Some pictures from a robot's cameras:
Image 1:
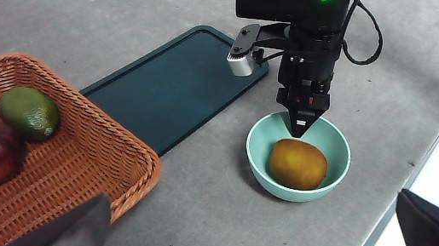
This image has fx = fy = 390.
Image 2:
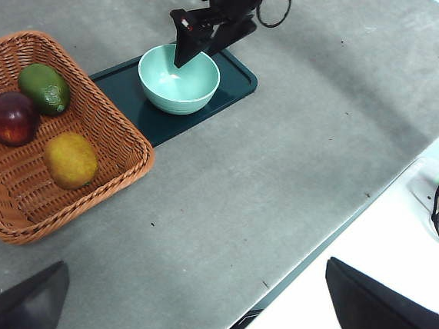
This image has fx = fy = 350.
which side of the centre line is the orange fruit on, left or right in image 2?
Left.
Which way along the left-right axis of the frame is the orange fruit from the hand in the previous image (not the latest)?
Right.
